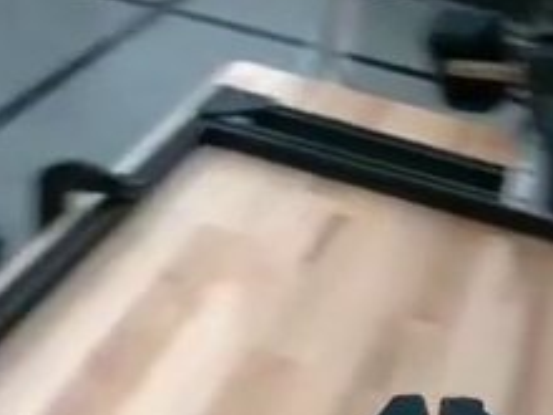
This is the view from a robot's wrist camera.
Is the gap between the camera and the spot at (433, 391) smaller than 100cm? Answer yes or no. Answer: Yes.
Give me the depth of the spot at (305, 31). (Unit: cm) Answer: Approx. 310cm.
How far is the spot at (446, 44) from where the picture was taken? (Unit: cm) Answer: Approx. 43cm.
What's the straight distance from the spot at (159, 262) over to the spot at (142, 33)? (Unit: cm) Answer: Approx. 242cm.
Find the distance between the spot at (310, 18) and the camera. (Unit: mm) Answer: Approx. 3208mm.
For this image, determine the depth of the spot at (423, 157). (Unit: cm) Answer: Approx. 75cm.
